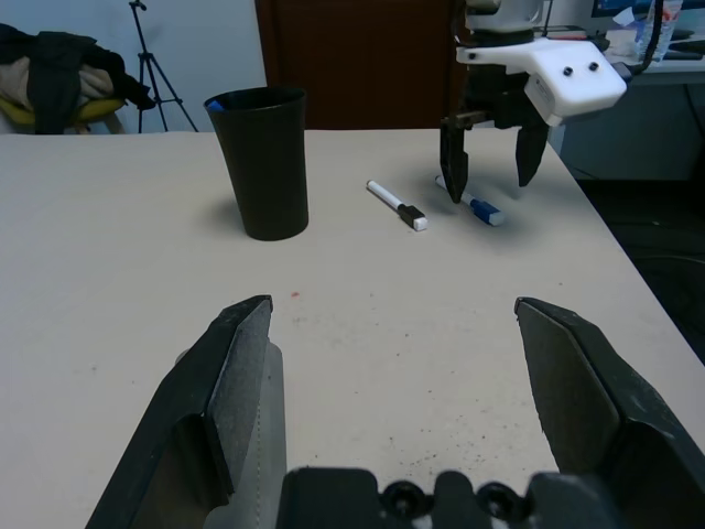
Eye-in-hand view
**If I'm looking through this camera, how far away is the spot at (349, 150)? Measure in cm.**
57.4 centimetres

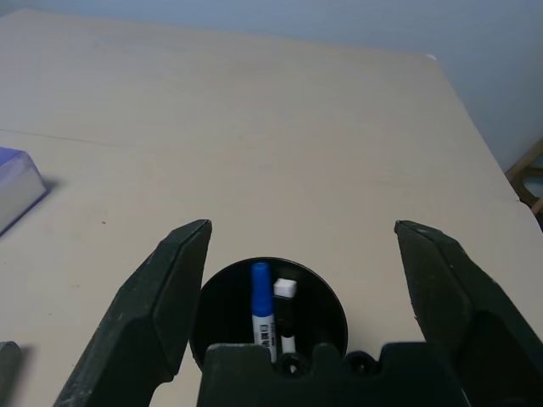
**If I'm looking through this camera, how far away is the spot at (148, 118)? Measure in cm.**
55.9 centimetres

